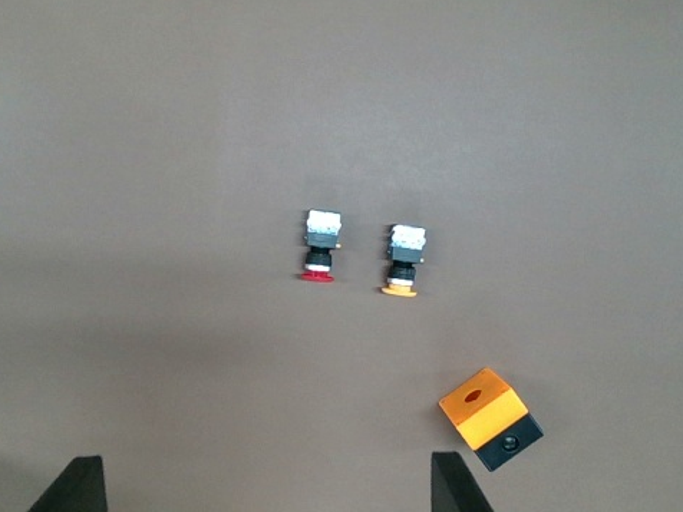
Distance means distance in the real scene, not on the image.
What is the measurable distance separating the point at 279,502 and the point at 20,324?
14.38 inches

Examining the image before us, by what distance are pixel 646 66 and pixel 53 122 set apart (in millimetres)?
654

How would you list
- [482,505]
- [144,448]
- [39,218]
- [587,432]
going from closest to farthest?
[482,505] < [39,218] < [144,448] < [587,432]

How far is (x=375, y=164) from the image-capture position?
620 mm

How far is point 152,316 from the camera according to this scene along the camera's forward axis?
2.023 ft

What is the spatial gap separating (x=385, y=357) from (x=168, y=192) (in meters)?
0.308

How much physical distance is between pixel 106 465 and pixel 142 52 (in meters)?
0.473

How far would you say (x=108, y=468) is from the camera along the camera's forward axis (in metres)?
0.632

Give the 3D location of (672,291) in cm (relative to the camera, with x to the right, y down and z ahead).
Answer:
(38.2, 4.2, 66.5)

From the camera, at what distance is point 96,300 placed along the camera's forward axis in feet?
1.999

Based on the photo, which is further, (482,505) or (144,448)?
(144,448)

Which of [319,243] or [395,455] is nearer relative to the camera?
[319,243]

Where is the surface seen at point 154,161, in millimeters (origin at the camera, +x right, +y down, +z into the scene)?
(-206, -104, 598)

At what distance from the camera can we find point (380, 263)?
63.2 cm

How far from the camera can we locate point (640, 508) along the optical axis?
694 millimetres

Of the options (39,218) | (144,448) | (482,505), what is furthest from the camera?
(144,448)

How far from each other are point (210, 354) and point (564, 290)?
41.4cm

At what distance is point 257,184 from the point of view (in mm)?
611

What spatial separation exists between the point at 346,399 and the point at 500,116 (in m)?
0.363

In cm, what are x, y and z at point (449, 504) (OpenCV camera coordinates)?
(2.6, 6.0, 13.4)

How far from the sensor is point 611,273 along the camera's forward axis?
657mm

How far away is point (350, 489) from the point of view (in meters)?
0.660

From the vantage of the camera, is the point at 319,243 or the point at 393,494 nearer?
the point at 319,243
